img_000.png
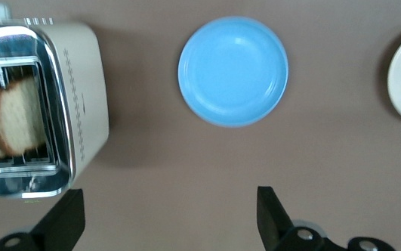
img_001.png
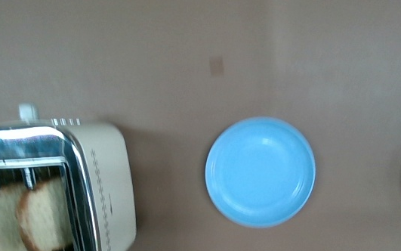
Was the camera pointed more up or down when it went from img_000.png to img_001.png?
Up.

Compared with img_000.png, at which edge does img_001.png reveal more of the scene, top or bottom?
Top.

